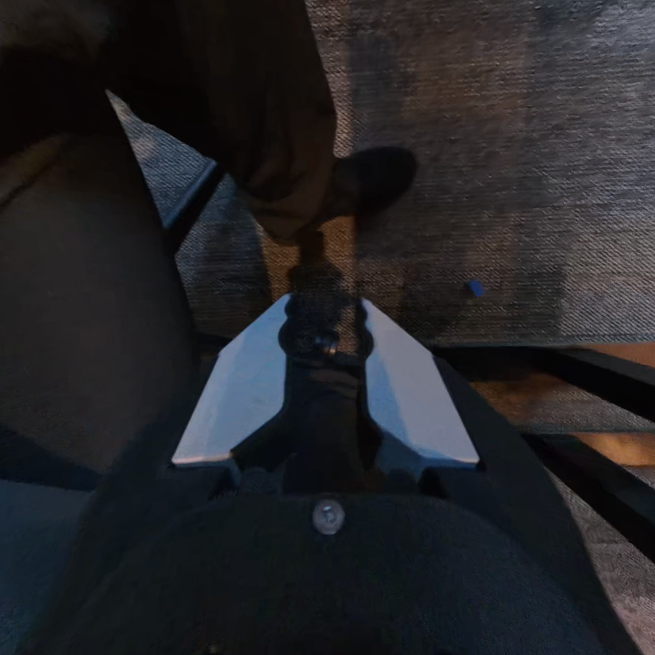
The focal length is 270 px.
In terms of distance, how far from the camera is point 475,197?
1.747 feet

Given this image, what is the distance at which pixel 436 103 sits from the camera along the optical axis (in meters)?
0.51

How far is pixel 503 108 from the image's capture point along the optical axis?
503mm

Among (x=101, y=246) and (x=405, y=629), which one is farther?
(x=101, y=246)

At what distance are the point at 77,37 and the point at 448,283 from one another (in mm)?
577

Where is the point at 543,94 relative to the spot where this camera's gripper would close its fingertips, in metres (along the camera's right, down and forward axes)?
(0.391, -0.407, 0.344)

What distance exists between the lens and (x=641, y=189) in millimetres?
519

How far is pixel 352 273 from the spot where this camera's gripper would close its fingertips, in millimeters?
427

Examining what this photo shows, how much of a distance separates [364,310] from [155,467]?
0.09 meters

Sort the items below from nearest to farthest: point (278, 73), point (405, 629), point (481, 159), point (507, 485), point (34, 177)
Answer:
point (405, 629)
point (507, 485)
point (34, 177)
point (278, 73)
point (481, 159)

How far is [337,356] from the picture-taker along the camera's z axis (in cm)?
56.2

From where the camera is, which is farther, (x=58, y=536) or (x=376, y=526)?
(x=58, y=536)

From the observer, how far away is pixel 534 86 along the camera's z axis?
1.622 feet

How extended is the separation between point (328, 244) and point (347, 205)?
0.264ft

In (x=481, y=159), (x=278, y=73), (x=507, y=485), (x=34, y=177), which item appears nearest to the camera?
(x=507, y=485)

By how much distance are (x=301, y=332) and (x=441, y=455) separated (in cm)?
53.1

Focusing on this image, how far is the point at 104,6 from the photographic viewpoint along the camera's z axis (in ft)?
0.31

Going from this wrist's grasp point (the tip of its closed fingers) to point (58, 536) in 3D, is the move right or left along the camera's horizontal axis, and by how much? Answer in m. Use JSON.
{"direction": "left", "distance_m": 0.073}

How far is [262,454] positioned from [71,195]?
13.3 cm

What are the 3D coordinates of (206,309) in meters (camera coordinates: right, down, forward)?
(-0.259, -0.038, 0.590)

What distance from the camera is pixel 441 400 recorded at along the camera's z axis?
78mm

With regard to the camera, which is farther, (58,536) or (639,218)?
(639,218)

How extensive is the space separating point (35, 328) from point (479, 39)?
738mm

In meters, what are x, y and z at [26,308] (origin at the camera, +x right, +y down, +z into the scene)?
(-0.112, -0.007, 0.102)

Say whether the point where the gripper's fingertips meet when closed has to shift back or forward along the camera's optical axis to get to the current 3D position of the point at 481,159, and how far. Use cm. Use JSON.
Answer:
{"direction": "forward", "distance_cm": 36.7}

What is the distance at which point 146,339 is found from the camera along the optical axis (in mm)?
128

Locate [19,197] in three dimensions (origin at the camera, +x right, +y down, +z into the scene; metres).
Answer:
(-0.116, -0.049, 0.104)
